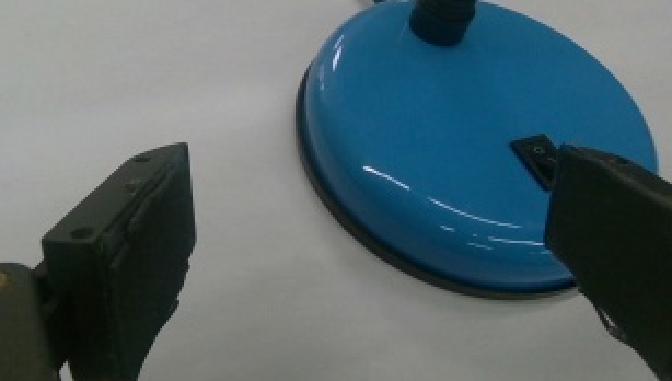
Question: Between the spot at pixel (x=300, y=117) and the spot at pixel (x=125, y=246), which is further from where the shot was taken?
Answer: the spot at pixel (x=300, y=117)

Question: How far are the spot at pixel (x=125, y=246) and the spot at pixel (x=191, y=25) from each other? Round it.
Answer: ~7 inches

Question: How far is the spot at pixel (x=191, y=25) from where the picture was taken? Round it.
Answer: ~8 inches

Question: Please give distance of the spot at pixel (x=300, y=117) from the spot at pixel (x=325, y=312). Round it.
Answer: ~3 inches

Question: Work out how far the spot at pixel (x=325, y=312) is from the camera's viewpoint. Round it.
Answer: ~6 inches

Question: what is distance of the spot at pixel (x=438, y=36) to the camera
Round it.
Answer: ~7 inches

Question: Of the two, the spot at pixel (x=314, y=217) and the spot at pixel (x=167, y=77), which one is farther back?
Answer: the spot at pixel (x=167, y=77)

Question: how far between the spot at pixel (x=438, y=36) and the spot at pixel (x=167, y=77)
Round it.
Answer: ~4 inches

